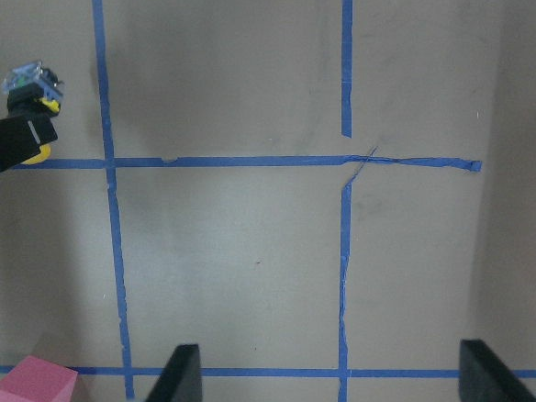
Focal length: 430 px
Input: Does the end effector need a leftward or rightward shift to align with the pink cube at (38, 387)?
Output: Left
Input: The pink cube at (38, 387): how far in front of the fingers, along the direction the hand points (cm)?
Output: ~25.8 cm
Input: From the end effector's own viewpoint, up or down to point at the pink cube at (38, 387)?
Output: Down
